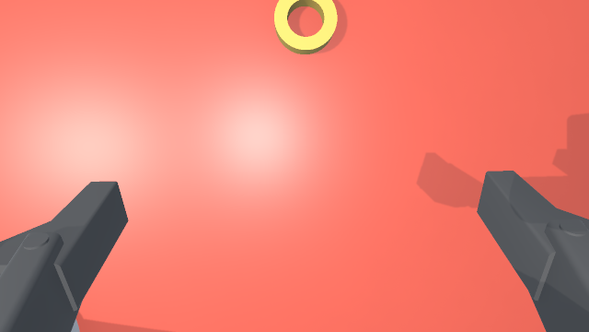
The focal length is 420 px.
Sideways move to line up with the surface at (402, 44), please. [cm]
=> right 9.7 cm
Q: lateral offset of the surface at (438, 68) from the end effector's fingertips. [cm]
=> right 13.0 cm
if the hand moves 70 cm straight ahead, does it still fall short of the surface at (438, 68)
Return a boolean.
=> false
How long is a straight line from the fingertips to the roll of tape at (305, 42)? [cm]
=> ~27.4 cm
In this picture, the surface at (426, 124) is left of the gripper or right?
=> right
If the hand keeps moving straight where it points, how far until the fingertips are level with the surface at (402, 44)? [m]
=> ~0.293 m
